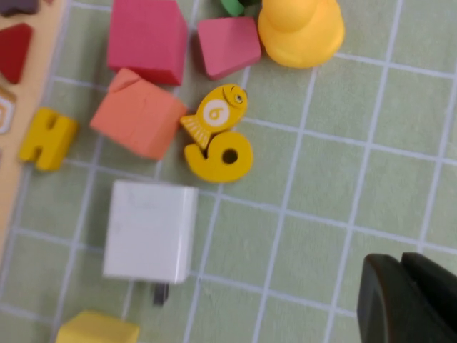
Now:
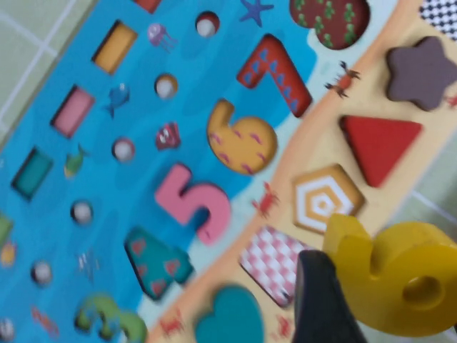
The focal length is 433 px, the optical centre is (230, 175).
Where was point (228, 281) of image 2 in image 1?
out of view
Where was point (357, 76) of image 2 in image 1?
out of view
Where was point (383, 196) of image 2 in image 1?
[26, 88]
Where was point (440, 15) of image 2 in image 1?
out of view
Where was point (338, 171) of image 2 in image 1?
out of view
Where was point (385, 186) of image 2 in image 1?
[24, 80]
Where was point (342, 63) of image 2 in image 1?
out of view
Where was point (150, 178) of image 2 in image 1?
out of view
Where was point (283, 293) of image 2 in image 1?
out of view
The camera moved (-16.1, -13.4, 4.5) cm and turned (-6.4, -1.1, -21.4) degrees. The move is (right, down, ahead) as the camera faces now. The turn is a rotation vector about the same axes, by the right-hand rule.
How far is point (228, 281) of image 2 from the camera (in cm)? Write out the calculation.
Match in image 1: out of view, so can't triangulate
Depth ≈ 22.7 cm
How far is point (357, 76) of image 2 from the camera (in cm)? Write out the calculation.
Match in image 1: out of view, so can't triangulate
Depth ≈ 21.4 cm
